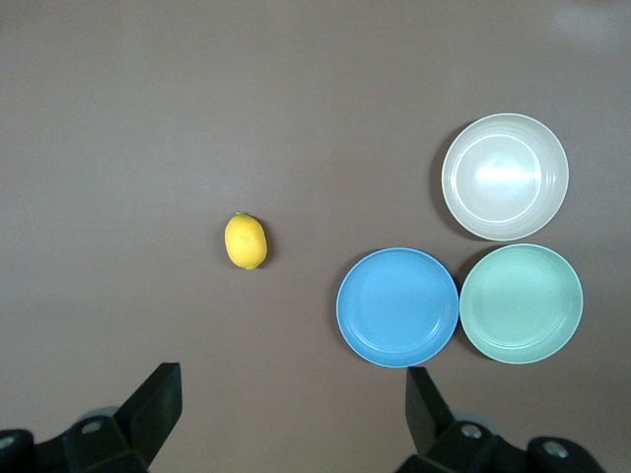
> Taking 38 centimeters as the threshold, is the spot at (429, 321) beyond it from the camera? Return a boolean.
true
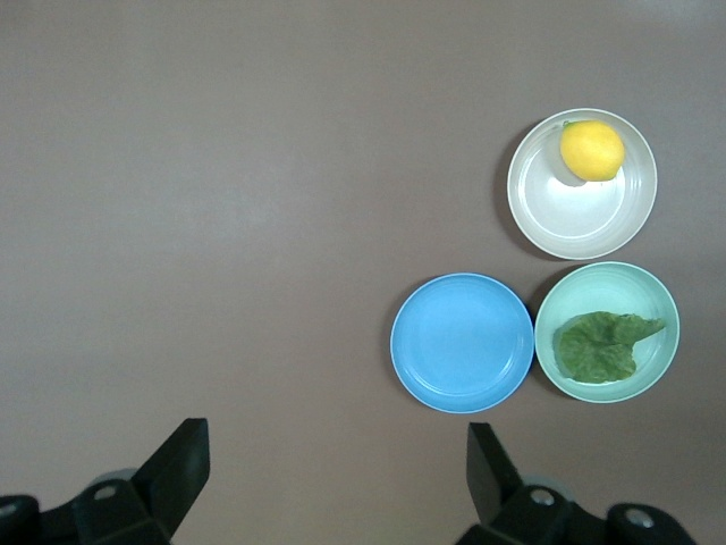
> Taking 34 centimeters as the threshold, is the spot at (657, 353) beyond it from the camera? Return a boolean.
true
